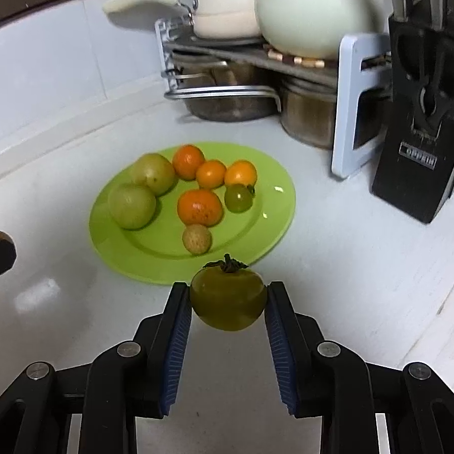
Query: In a horizontally flipped, selfie-style version of this photo, is the green plate at (x=151, y=255) on the right or left?
A) right
B) left
Result: A
Query: If depth keying removed only the more distant of the small brown round fruit at (x=196, y=239) and the green tomato at (x=227, y=293), would the green tomato at (x=227, y=293) disappear from the picture?
A) yes
B) no
Result: B
